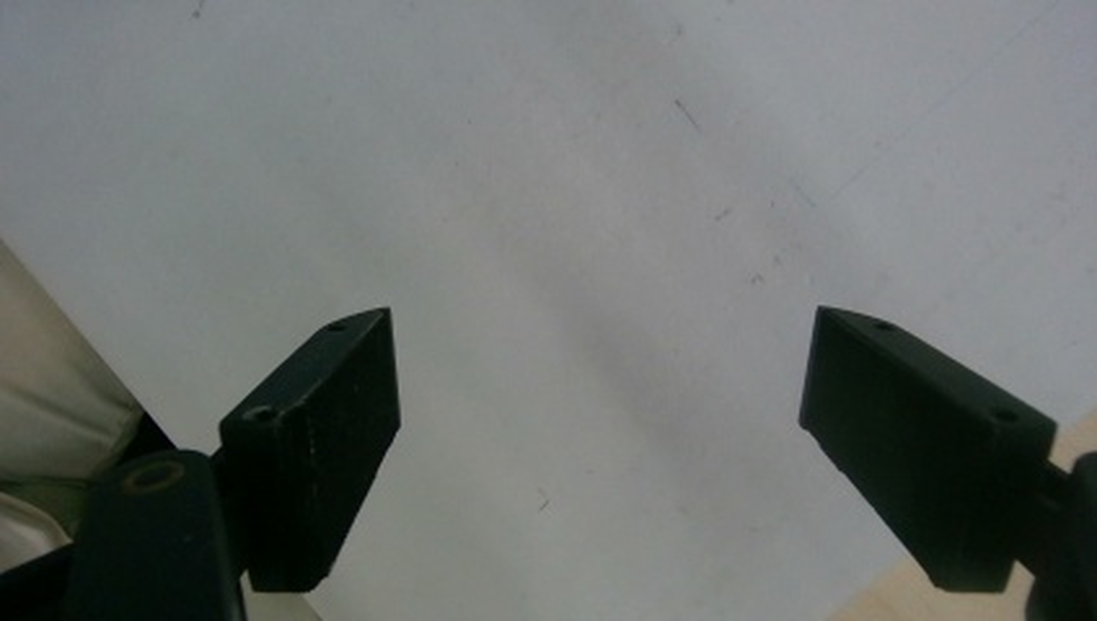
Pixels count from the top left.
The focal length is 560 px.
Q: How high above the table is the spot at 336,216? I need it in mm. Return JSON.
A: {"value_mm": 0}
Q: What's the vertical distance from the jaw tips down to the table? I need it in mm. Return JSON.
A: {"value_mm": 101}
